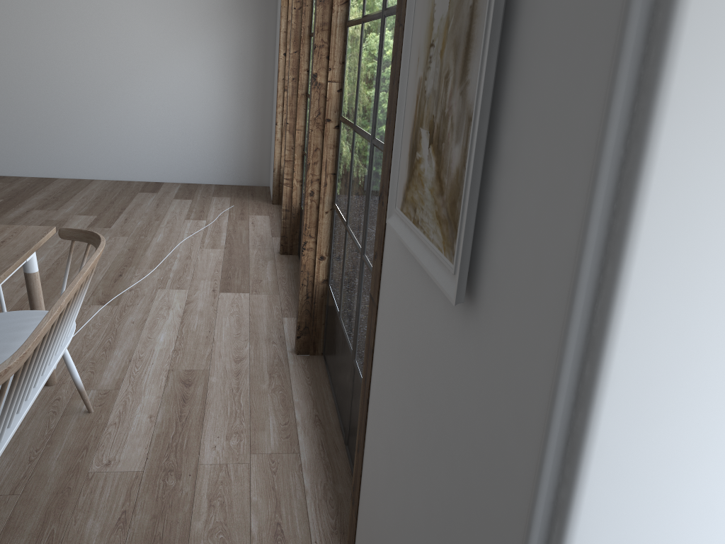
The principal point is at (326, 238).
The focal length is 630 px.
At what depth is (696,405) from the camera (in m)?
0.58

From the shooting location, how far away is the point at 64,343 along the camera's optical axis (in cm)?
234

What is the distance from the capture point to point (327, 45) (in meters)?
2.96

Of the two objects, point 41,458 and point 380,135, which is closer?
point 380,135

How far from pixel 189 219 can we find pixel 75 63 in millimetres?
2568

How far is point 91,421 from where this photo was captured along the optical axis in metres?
2.66

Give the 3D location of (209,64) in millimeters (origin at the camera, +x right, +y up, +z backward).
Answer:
(-1344, 1993, -7183)

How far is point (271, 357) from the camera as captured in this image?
3.33 meters

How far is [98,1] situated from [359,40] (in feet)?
17.4

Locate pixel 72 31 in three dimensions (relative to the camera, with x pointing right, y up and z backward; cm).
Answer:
(-281, 229, -691)

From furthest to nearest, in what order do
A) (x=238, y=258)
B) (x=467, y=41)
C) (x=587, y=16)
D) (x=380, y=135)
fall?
1. (x=238, y=258)
2. (x=380, y=135)
3. (x=467, y=41)
4. (x=587, y=16)

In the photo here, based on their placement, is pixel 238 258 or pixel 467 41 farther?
pixel 238 258

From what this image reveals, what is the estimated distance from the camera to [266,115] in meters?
7.42

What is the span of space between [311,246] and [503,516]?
8.31 ft

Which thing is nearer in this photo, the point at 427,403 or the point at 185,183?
the point at 427,403

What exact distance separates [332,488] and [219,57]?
5.83 meters

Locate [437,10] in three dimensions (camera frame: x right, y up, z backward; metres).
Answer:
(0.17, 0.35, -0.97)

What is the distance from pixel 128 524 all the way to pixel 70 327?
0.75 meters

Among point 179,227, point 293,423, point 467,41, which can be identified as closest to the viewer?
point 467,41

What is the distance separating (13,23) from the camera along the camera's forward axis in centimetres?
682

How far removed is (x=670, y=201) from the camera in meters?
0.52

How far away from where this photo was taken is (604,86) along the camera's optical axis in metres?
0.55

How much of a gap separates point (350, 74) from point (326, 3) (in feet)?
1.26
